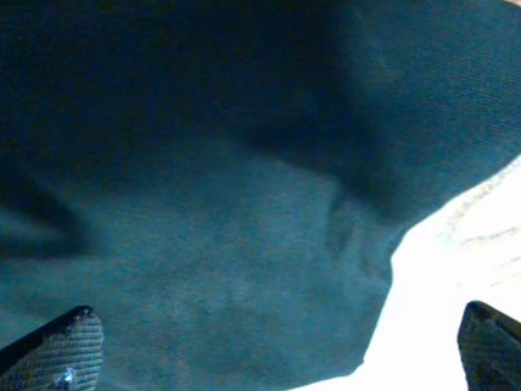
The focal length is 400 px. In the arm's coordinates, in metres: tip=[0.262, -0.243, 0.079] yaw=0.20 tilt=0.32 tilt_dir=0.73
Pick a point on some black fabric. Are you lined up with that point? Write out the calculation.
Black fabric: at (180, 134)
Spot straight below the gripper: (216, 203)
Error right in the image ≈ -0.014 m
Error up in the image ≈ 0.032 m
Image right, in the arm's axes = (cos(yaw), sin(yaw)) = (cos(0.20), sin(0.20)) = (0.980, 0.199)
Image up, in the arm's axes = (-sin(yaw), cos(yaw)) = (-0.199, 0.980)
Move = error right * image right + error up * image up = -0.014 * (0.980, 0.199) + 0.032 * (-0.199, 0.980) = (-0.020, 0.029) m
New position = tip + move = (0.262, -0.243) + (-0.020, 0.029) = (0.242, -0.214) m
Length of the move = sqrt((-0.020)^2 + 0.029^2) = 0.035 m
Lined up (within 0.02 m)? 0.035 >= 0.02, so no
